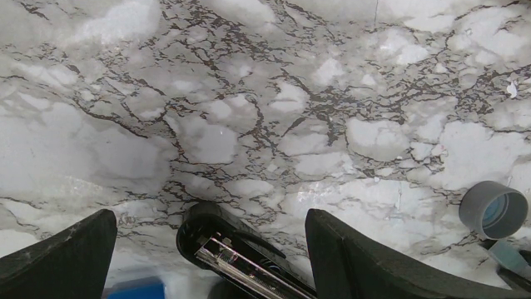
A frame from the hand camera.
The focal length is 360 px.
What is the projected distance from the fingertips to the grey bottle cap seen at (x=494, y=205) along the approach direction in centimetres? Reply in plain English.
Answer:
Around 4.4 centimetres forward.
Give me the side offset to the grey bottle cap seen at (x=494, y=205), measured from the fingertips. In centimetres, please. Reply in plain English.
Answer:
About 17.3 centimetres to the right.
